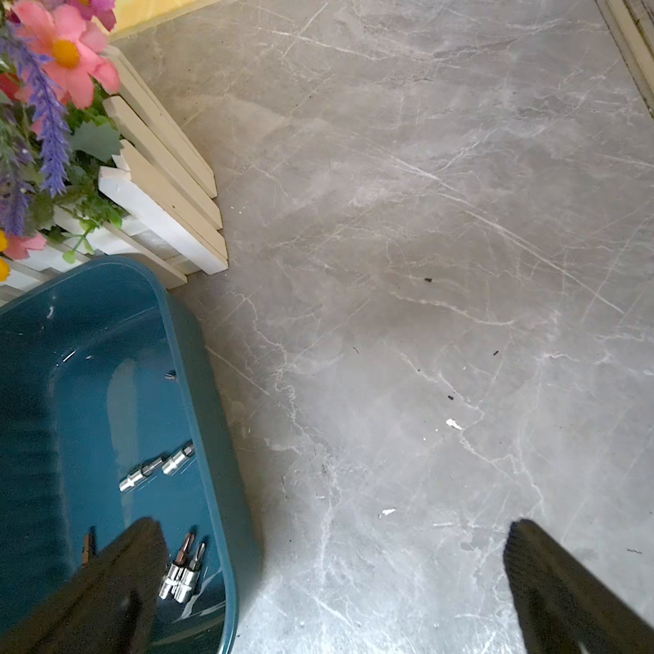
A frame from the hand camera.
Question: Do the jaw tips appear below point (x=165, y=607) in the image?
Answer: No.

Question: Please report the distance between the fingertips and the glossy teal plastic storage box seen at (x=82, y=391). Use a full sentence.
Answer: The separation between the fingertips and the glossy teal plastic storage box seen at (x=82, y=391) measures 28.7 centimeters.

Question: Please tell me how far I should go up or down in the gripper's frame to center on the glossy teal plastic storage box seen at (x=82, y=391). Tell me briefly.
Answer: It's 8.9 centimeters down.

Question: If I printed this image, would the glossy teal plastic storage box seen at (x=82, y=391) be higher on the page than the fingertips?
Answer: Yes.

